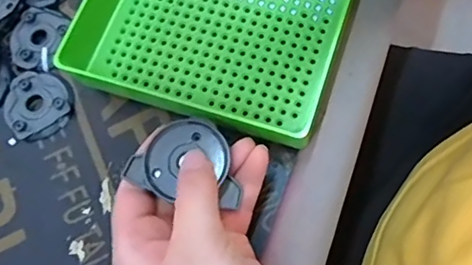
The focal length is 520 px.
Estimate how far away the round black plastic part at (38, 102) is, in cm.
31.8
